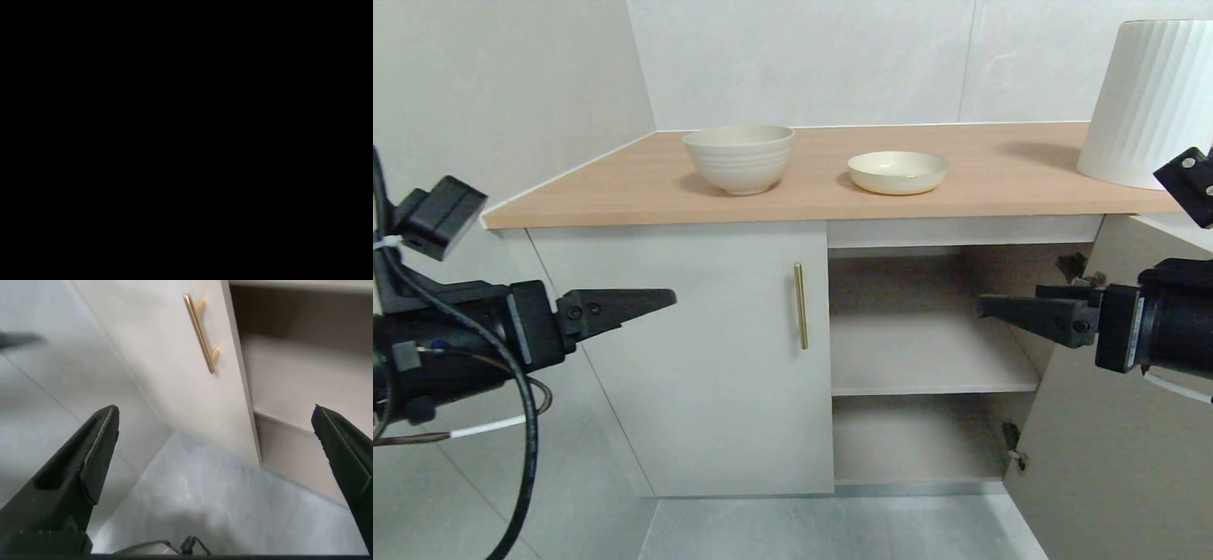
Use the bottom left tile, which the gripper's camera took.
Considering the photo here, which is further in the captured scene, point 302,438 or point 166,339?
point 302,438

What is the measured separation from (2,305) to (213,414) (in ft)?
1.549

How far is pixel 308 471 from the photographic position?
0.715 metres

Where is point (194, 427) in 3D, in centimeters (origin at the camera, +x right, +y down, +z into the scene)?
(2.7, 2.3, 78.9)

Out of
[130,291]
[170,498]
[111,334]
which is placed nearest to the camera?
[130,291]

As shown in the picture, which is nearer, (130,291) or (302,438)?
(130,291)

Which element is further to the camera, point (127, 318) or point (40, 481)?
point (127, 318)

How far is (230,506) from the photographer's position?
0.889 meters

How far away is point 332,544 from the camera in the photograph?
733 mm

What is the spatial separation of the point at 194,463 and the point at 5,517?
3.213 feet

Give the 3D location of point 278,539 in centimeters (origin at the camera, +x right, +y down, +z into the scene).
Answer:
(29.2, 37.8, 78.6)

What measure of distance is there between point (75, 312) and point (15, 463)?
0.393m

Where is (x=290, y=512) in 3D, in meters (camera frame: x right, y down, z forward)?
(0.343, 0.304, 0.819)

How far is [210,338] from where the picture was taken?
0.388 meters

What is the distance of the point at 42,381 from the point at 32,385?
21 mm

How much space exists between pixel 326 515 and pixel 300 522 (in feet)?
0.265

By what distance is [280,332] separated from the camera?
618mm

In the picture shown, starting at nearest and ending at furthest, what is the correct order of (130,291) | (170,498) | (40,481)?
(40,481) < (130,291) < (170,498)

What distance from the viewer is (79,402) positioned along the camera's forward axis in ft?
2.215

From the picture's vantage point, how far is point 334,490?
0.672 m

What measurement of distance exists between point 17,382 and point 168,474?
63.7 centimetres

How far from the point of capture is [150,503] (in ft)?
3.288

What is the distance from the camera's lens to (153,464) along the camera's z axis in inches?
42.93
